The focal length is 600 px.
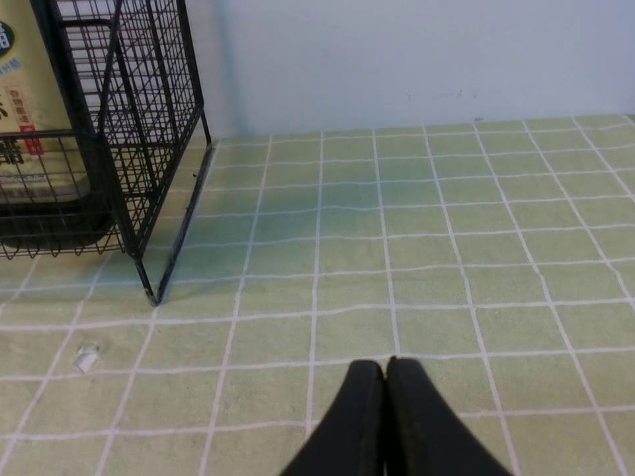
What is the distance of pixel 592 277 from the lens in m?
0.369

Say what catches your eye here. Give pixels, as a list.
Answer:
- mesh (86, 134)

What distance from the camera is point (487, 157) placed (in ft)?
1.691

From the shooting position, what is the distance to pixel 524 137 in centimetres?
54.3

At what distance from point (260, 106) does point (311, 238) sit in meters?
0.196

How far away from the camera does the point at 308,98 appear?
57.0cm

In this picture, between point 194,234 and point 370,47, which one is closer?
point 194,234

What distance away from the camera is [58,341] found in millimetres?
365

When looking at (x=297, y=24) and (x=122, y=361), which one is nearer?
(x=122, y=361)

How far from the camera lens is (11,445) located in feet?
0.997

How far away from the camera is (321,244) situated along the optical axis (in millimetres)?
427

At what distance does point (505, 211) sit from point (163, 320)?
25.4 cm

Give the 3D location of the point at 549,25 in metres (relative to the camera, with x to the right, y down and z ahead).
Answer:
(0.207, -0.191, 0.528)

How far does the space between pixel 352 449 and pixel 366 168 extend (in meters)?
0.445

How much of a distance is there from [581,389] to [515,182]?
0.722 feet

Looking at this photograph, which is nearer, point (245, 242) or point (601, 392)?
point (601, 392)

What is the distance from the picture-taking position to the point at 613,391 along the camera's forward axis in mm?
293

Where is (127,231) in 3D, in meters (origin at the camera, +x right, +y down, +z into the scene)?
(-0.110, -0.004, 0.360)
